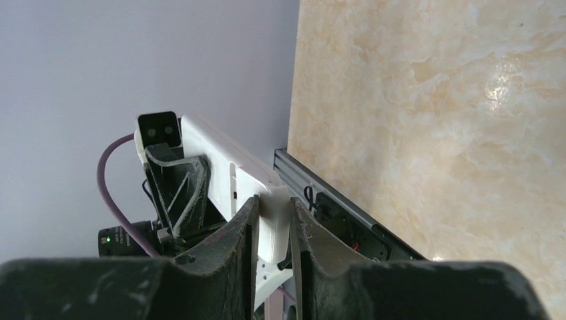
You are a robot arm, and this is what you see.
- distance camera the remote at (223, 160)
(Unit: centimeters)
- 17.5 cm
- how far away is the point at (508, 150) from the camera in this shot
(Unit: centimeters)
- 29.5 cm
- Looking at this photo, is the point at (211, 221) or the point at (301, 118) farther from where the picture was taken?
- the point at (301, 118)
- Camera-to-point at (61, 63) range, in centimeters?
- 48.8 cm
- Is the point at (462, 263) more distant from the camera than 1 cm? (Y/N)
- Y
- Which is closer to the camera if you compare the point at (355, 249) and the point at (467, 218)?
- the point at (467, 218)
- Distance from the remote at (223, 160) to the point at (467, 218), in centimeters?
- 31.4 cm
